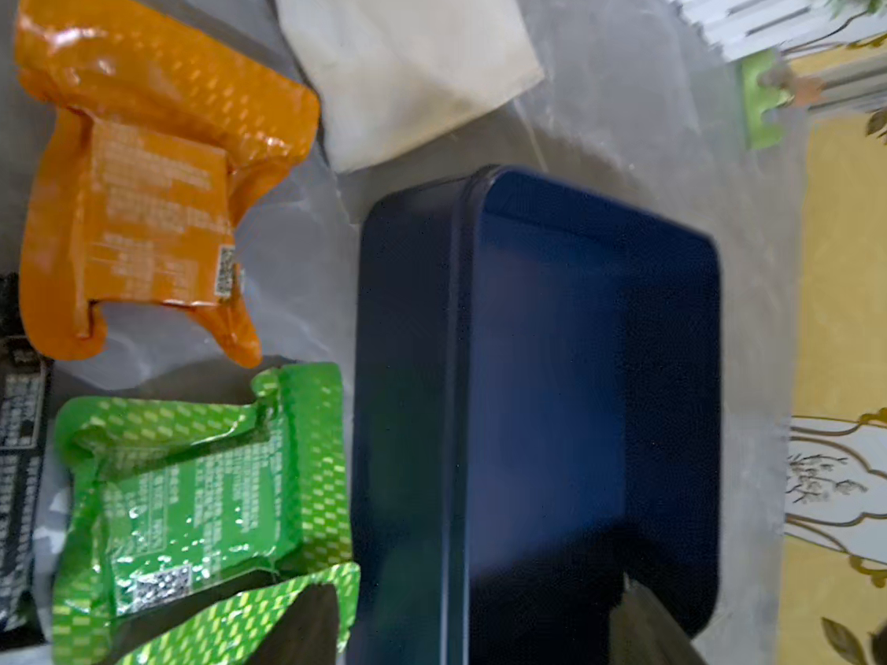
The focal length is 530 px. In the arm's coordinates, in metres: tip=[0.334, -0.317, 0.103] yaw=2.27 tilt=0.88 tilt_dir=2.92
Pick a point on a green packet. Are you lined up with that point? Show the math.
Green packet: at (207, 486)
Going straight down, the gripper lands at: (267, 503)
Gap right in the image: about -0.017 m
Gap up in the image: about 0.008 m
Image right, in the arm's axes = (cos(yaw), sin(yaw)) = (cos(2.27), sin(2.27)) = (-0.644, 0.765)
Image up, in the arm's axes = (-sin(yaw), cos(yaw)) = (-0.765, -0.644)
Move = gap right * image right + gap up * image up = -0.017 * (-0.644, 0.765) + 0.008 * (-0.765, -0.644) = (0.005, -0.018) m
Goal = tip + move = (0.334, -0.317) + (0.005, -0.018) = (0.339, -0.335) m
Length of the move = sqrt(0.005^2 + (-0.018)^2) = 0.019 m
Lined up (within 0.02 m)? 0.019 < 0.02, so yes
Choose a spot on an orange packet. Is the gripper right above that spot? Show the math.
Orange packet: at (186, 129)
Going straight down, the gripper lands at: (267, 503)
Gap right in the image: about -0.021 m
Gap up in the image: about 0.100 m
Image right, in the arm's axes = (cos(yaw), sin(yaw)) = (cos(2.27), sin(2.27)) = (-0.644, 0.765)
Image up, in the arm's axes = (-sin(yaw), cos(yaw)) = (-0.765, -0.644)
Move = gap right * image right + gap up * image up = -0.021 * (-0.644, 0.765) + 0.100 * (-0.765, -0.644) = (-0.063, -0.080) m
Goal = tip + move = (0.334, -0.317) + (-0.063, -0.080) = (0.271, -0.397) m
Length of the move = sqrt((-0.063)^2 + (-0.080)^2) = 0.102 m
Lined up (within 0.02 m)? 0.102 >= 0.02, so no
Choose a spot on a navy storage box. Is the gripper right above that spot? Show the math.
Navy storage box: at (537, 427)
Going straight down, the gripper lands at: (267, 503)
Gap right in the image: about 0.139 m
Gap up in the image: about 0.002 m
Image right, in the arm's axes = (cos(yaw), sin(yaw)) = (cos(2.27), sin(2.27)) = (-0.644, 0.765)
Image up, in the arm's axes = (-sin(yaw), cos(yaw)) = (-0.765, -0.644)
Move = gap right * image right + gap up * image up = 0.139 * (-0.644, 0.765) + 0.002 * (-0.765, -0.644) = (-0.091, 0.105) m
Goal = tip + move = (0.334, -0.317) + (-0.091, 0.105) = (0.243, -0.212) m
Length of the move = sqrt((-0.091)^2 + 0.105^2) = 0.139 m
Lined up (within 0.02 m)? 0.139 >= 0.02, so no
